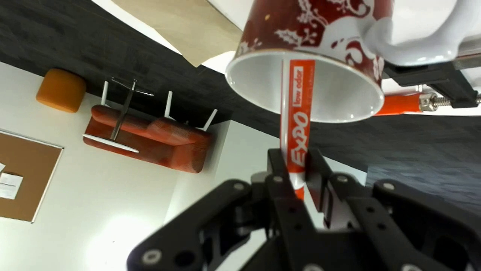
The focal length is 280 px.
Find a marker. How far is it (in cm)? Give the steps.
Pixel: (297, 124)
Edges: (280, 128), (309, 129)
Apparent size = sqrt((309 - 280)^2 + (129 - 128)^2) = 29 px
Physical size: about 1.7 cm
Depth = focal length * physical size / apparent size = 280 * 1.7 / 29 = 16.4 cm
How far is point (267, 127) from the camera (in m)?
4.562
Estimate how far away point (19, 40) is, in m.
3.427
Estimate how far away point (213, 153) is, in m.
4.767
